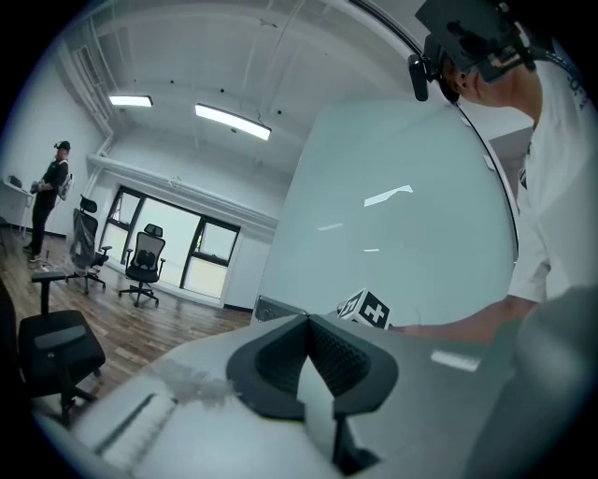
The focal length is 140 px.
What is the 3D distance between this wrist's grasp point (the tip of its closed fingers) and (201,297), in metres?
3.039

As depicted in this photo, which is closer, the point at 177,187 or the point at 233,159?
the point at 177,187

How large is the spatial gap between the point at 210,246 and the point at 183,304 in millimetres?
1210

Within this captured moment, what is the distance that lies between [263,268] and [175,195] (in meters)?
2.322

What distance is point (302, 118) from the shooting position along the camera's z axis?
5.717ft

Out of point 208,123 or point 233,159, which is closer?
point 208,123

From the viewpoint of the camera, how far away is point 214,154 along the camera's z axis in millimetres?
2439

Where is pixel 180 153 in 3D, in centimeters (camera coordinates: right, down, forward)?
(-250.1, -181.3, 211.9)

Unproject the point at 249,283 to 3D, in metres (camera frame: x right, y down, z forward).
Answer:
(-1.032, 0.820, 2.625)

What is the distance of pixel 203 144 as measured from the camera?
7.628ft

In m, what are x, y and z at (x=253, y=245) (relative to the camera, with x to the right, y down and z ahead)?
(-0.957, 0.086, 2.741)

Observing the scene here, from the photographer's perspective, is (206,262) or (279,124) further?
(206,262)

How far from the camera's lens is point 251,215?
259.3 centimetres

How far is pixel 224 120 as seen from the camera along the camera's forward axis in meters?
1.487

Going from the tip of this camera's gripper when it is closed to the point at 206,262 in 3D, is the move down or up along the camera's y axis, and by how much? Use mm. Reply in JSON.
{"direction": "down", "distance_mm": 365}

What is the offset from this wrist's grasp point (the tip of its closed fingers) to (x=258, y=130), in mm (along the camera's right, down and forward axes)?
(-600, -1573, 1495)

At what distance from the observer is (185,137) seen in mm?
2139

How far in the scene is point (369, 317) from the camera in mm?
162

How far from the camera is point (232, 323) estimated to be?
194.0 cm

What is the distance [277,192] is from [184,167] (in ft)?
6.604

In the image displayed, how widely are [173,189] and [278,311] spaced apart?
3.155 meters

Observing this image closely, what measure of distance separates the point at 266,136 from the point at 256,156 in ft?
3.084

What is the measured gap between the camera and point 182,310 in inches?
66.24

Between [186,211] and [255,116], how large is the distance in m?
2.205
